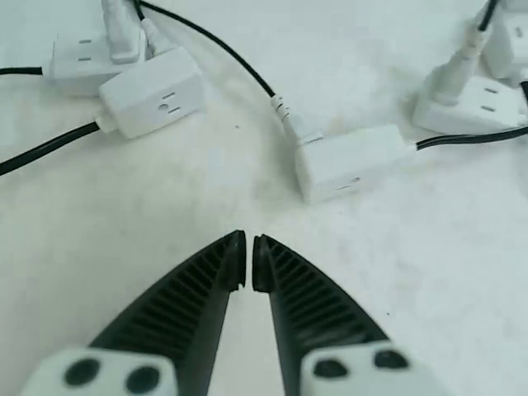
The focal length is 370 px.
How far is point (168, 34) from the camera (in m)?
0.23
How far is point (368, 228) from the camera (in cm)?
19.5
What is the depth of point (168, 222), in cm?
19.1
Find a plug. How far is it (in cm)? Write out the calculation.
Position in the image: (151, 95)
Edge pixels: (109, 115), (200, 72)
Span in pixels = sqrt((200 - 109)**2 + (115 - 72)**2) = 101 px
Physical span ~ 5.1 cm
Depth = focal length * physical span / span in pixels = 370 * 5.1 / 101 = 18.7 cm
